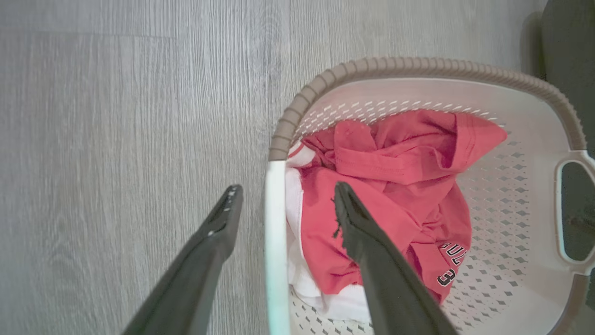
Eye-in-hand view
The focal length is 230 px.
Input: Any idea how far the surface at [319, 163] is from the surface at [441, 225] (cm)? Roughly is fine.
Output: Roughly 19 centimeters.
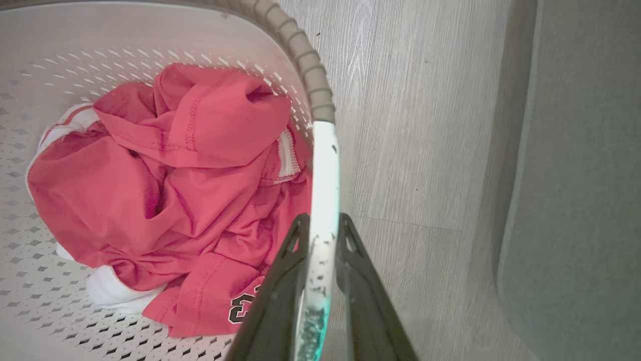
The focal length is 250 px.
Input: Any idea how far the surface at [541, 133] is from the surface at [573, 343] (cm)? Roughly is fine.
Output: Roughly 19 centimeters.
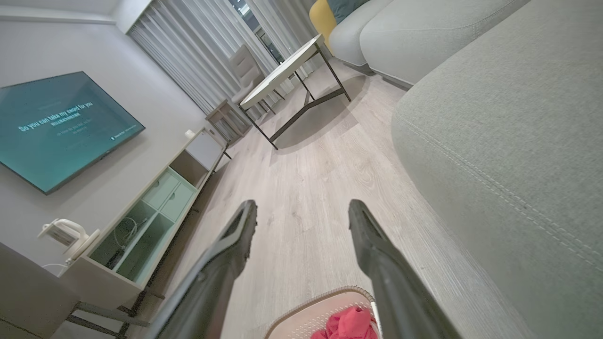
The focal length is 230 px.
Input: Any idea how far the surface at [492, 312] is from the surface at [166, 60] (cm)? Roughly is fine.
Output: Roughly 490 centimeters.
